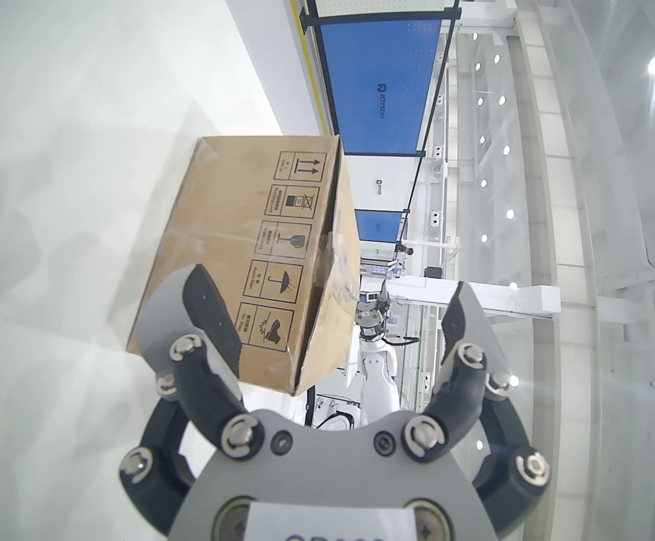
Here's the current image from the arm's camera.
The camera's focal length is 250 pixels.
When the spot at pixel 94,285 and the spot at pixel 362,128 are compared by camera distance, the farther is the spot at pixel 362,128.
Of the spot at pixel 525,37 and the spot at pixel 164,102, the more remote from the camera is the spot at pixel 525,37.
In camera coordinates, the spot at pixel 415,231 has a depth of 6.78 m.
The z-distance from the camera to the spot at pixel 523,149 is 5.40 m.
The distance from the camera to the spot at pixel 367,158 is 3.20 m.
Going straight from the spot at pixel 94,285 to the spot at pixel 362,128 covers 3.10 m.
